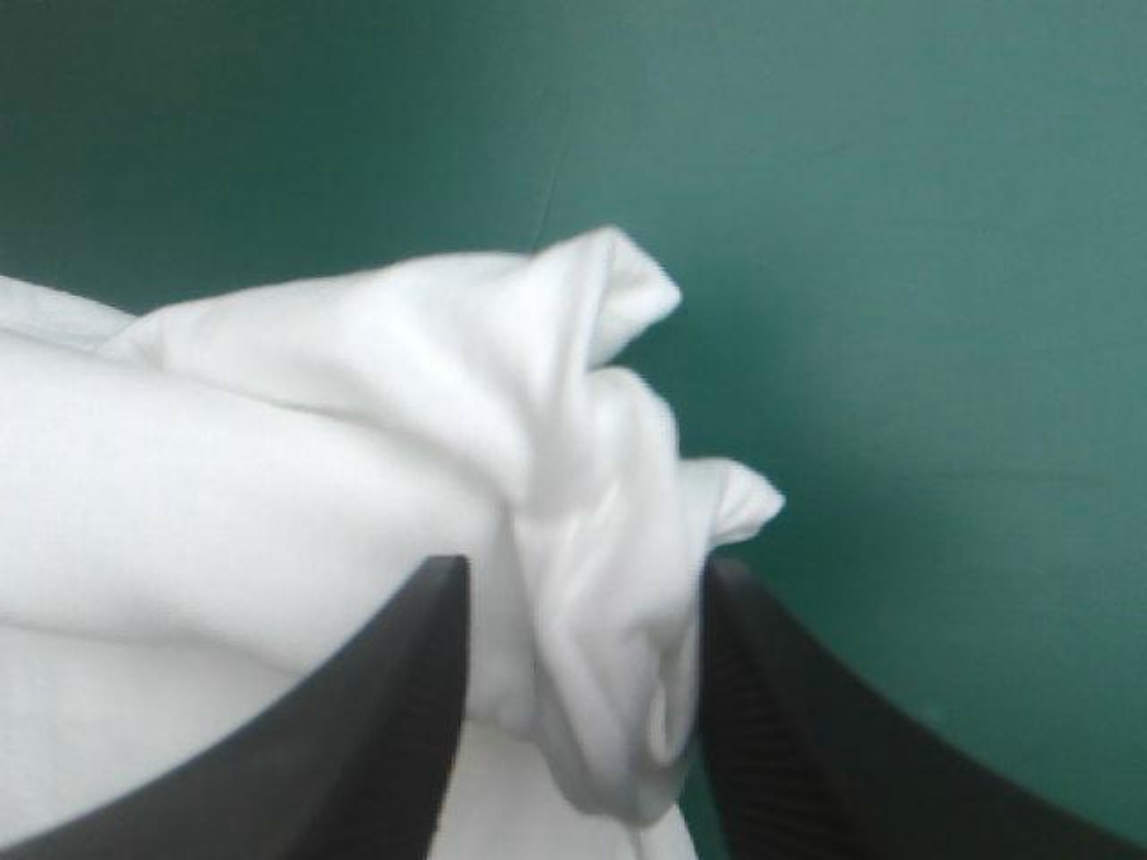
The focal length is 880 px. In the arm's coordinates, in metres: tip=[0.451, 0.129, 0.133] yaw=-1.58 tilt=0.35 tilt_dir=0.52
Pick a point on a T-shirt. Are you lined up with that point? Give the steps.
T-shirt: at (581, 574)
Where the gripper would land: (580, 621)
Gap right in the picture ≈ 0.001 m
Gap up in the picture ≈ 0.007 m
Picture right, in the arm's axes = (cos(yaw), sin(yaw)) = (cos(-1.58), sin(-1.58)) = (-0.009, -1.000)
Picture up, in the arm's axes = (-sin(yaw), cos(yaw)) = (1.000, -0.009)
Move = gap right × picture right + gap up × picture up = 0.001 × (-0.009, -1.000) + 0.007 × (1.000, -0.009) = (0.007, -0.001) m
Target = tip + move = (0.451, 0.129) + (0.007, -0.001) = (0.458, 0.128) m
Length of the move = √(0.007² + (-0.001)²) = 0.007 m
Lined up (within 0.02 m)? 0.007 < 0.02, so yes
